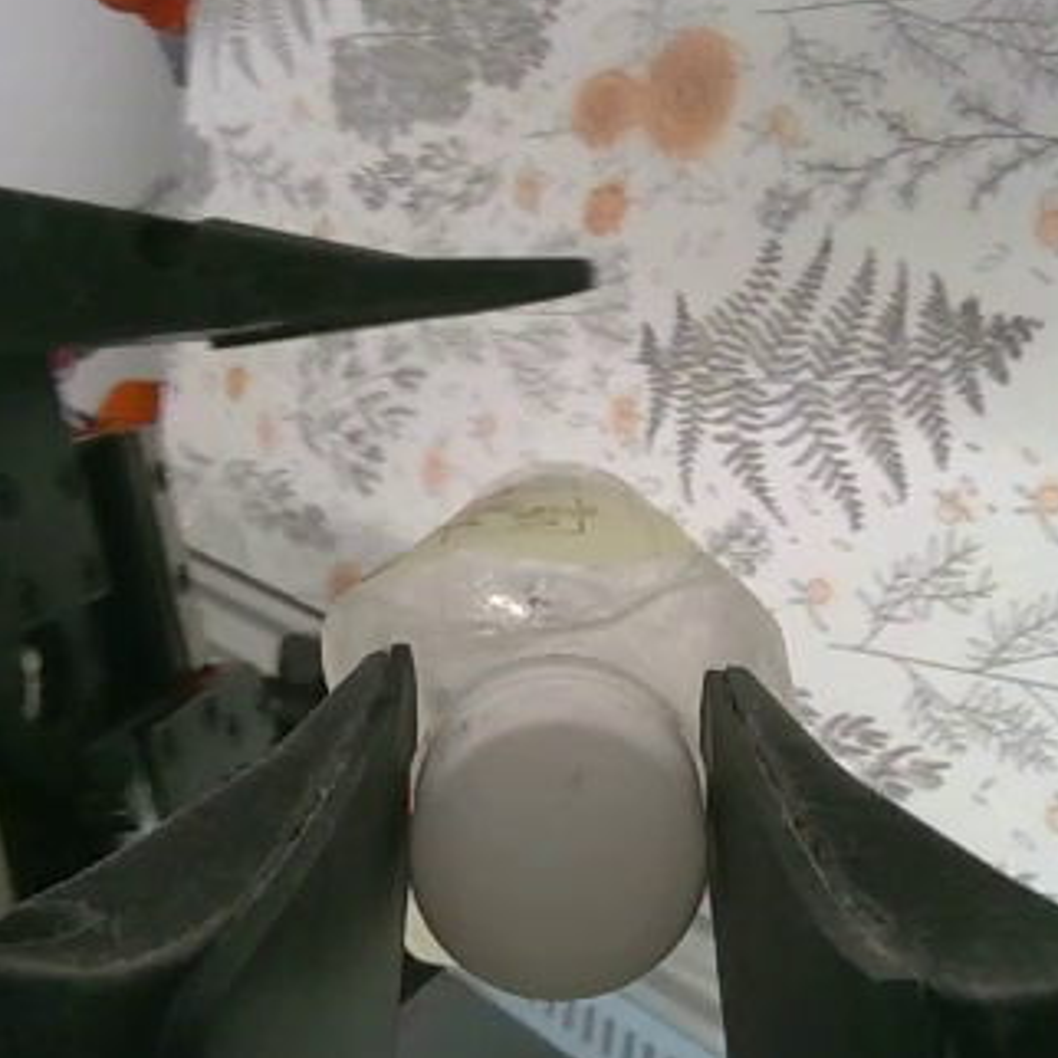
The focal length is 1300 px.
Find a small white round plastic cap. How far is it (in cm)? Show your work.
Position in the image: (560, 786)
Edges: (558, 658), (558, 997)
Span in pixels = 997 - 658 = 339 px
Physical span: about 3.4 cm
Depth = focal length * physical span / span in pixels = 1300 * 3.4 / 339 = 13.0 cm
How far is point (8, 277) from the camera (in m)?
0.181
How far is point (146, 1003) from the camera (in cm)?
5.3
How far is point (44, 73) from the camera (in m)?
0.729
